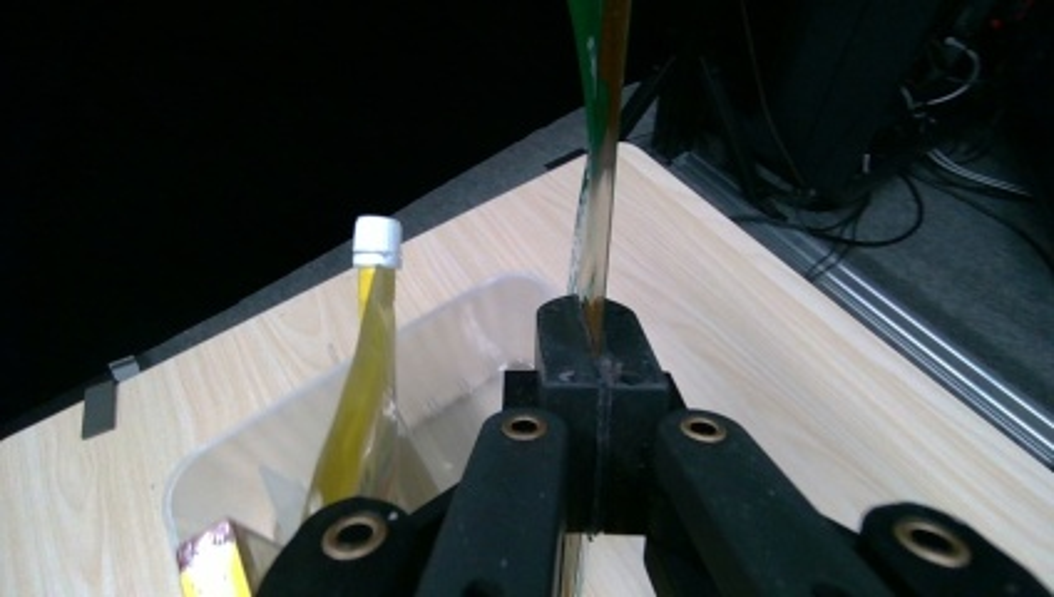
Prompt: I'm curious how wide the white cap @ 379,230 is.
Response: 0.018 m

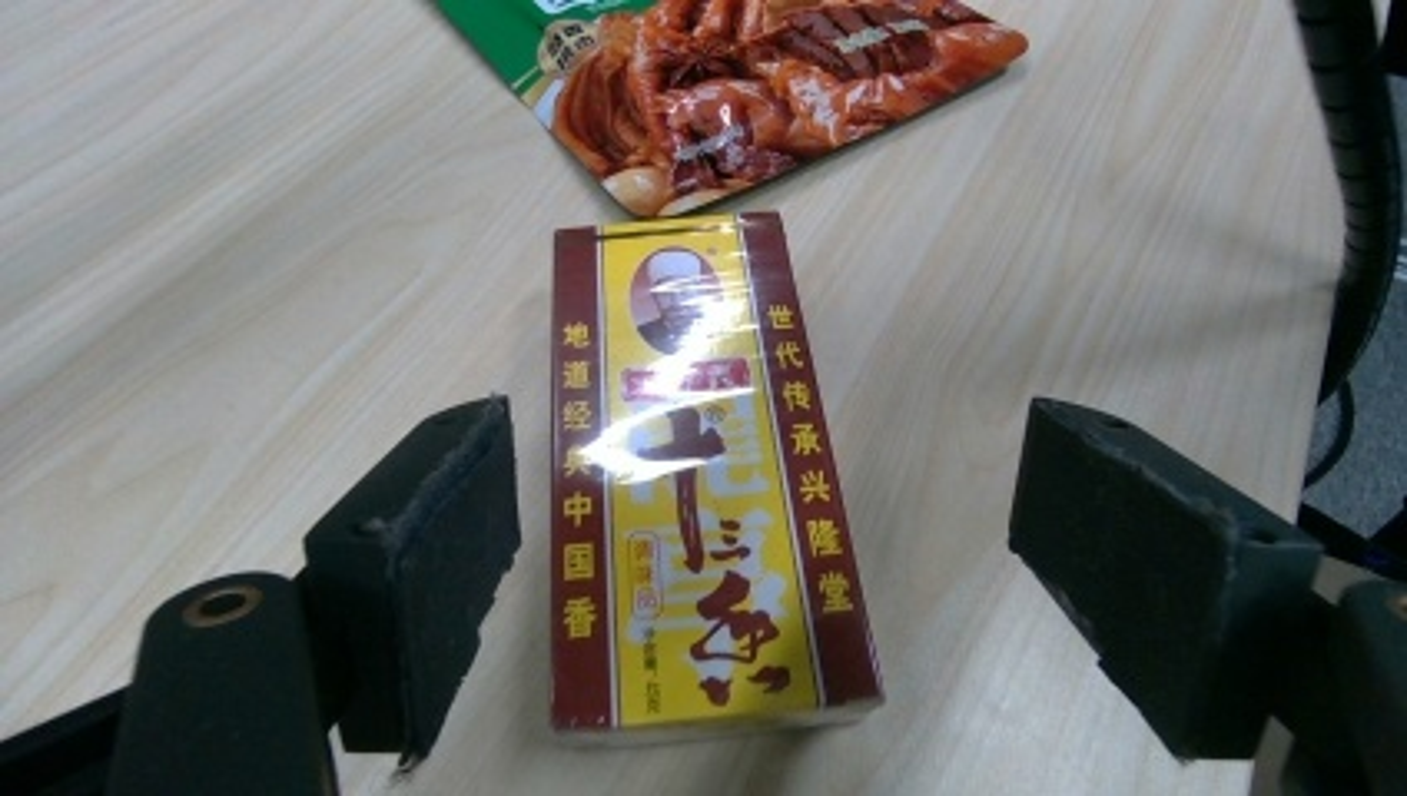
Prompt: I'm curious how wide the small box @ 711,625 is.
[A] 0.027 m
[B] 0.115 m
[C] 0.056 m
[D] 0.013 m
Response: [C] 0.056 m

